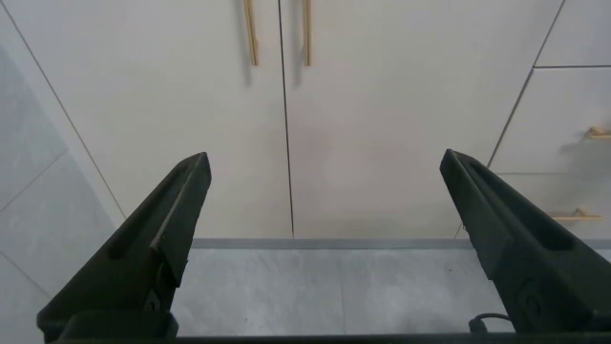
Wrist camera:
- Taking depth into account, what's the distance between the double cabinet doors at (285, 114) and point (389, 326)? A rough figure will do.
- 0.54 metres
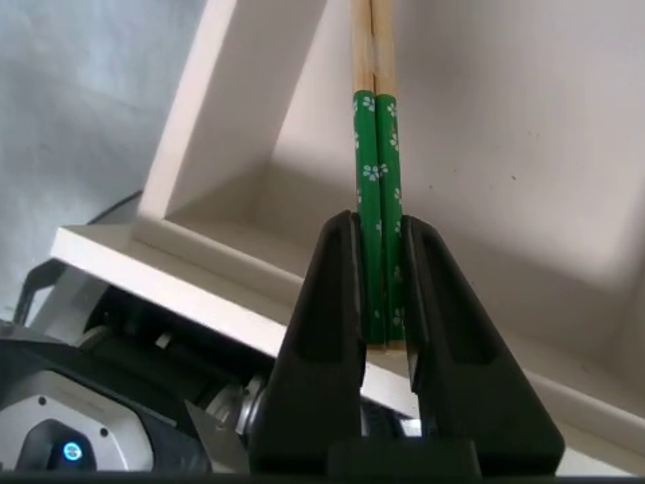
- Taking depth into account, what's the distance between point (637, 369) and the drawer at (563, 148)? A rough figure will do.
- 0.18 metres
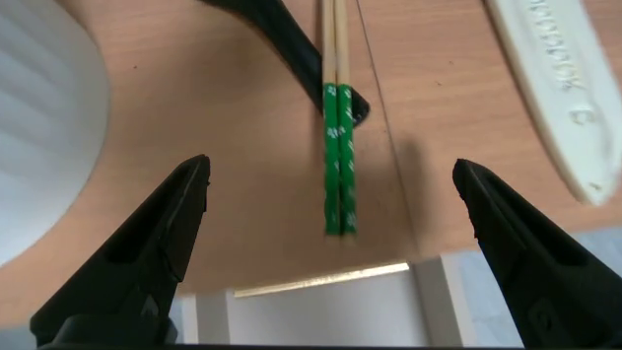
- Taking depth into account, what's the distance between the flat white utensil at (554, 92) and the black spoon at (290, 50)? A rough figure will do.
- 0.16 metres
